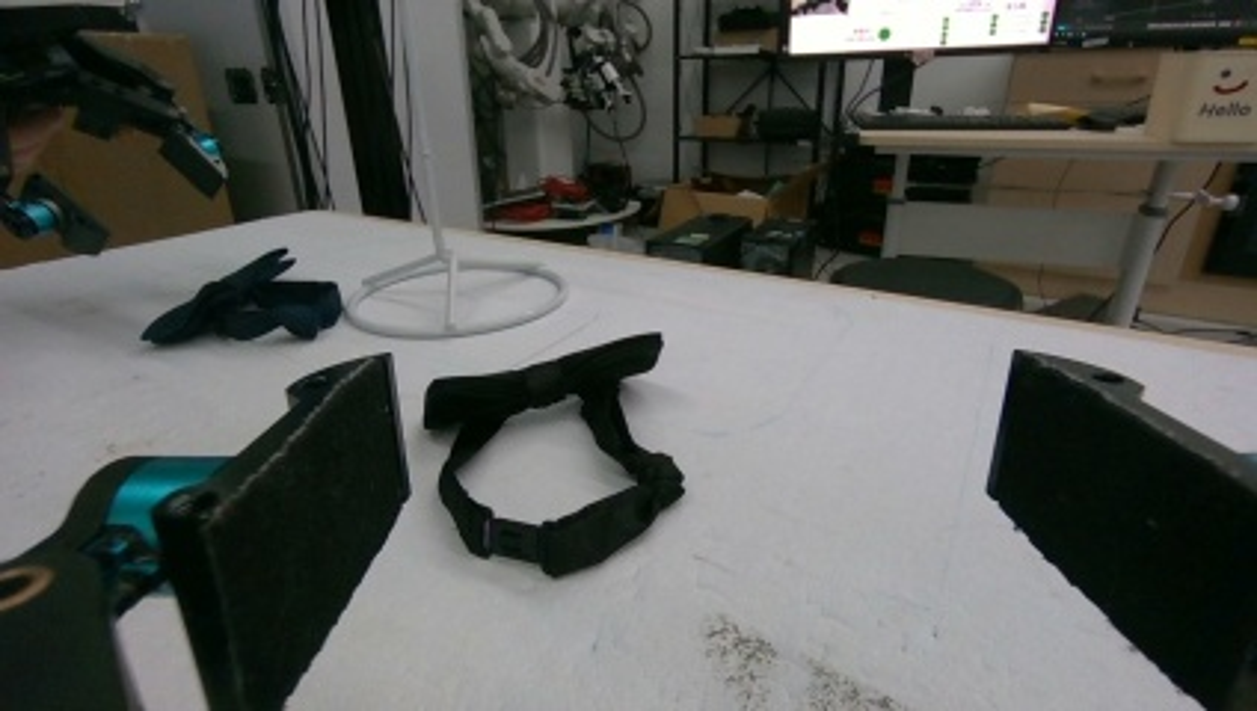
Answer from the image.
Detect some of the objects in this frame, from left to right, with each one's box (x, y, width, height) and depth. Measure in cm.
- white desk: [0, 213, 1257, 498], 20.1 cm
- black bow tie: [424, 335, 261, 243], 24.8 cm
- white desk: [483, 201, 157, 36], 302.6 cm
- cardboard box: [658, 163, 169, 68], 252.9 cm
- cardboard box: [694, 116, 47, 23], 310.8 cm
- cardboard box: [714, 27, 66, 26], 285.2 cm
- black stool: [830, 258, 193, 53], 112.3 cm
- black keyboard: [851, 113, 222, 17], 144.5 cm
- white desk: [860, 130, 397, 196], 167.8 cm
- cardboard box: [1144, 50, 113, 95], 106.7 cm

